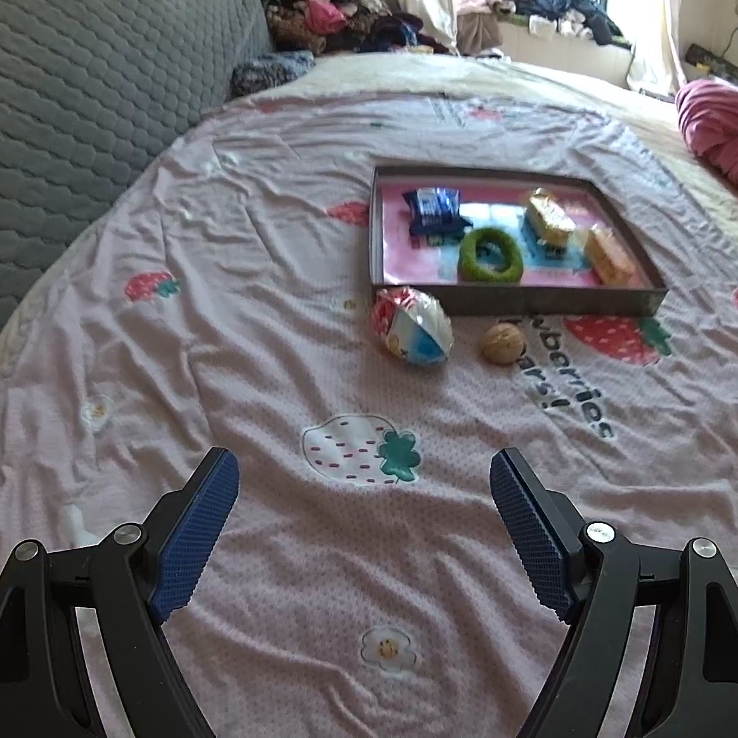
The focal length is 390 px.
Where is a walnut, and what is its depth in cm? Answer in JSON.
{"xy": [503, 343], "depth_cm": 29.5}
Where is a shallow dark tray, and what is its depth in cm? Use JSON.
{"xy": [552, 299], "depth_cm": 32.4}
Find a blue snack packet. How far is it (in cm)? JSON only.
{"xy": [433, 209], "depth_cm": 40.0}
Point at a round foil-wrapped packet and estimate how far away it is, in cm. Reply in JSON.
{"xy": [413, 324], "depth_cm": 27.4}
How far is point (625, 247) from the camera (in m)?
0.378
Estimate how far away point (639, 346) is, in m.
0.301
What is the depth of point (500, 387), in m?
0.284
